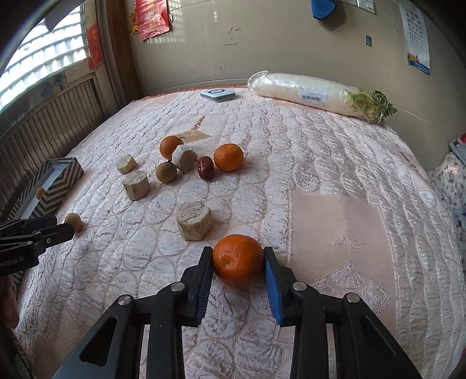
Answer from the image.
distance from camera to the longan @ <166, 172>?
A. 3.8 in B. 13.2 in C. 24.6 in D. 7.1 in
D. 7.1 in
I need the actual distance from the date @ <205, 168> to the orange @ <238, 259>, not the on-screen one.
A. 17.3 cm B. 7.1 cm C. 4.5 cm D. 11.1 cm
D. 11.1 cm
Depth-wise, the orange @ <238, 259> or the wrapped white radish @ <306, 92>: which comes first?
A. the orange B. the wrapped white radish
A. the orange
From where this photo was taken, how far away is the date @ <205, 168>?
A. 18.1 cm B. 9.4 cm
A. 18.1 cm
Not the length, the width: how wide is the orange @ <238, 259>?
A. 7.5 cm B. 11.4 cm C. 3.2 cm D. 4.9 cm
C. 3.2 cm
